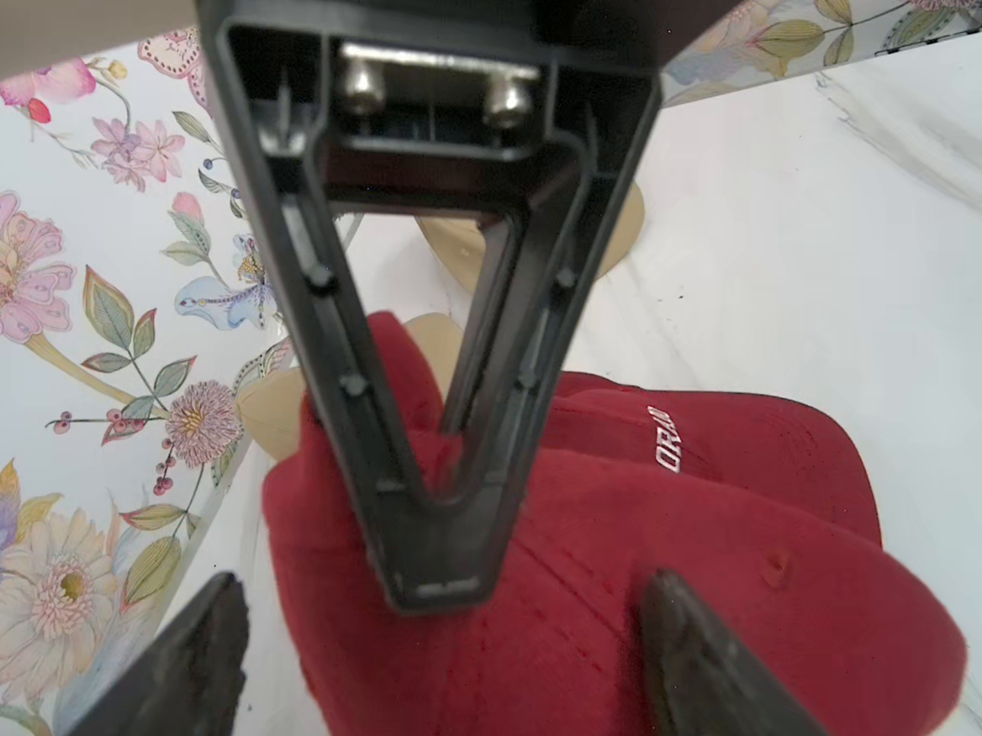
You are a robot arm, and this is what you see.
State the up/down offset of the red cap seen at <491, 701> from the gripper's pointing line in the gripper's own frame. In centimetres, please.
down: 0.4
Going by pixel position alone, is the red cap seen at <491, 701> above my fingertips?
no
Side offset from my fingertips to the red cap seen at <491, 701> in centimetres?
right: 0.7
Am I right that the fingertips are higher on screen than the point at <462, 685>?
yes
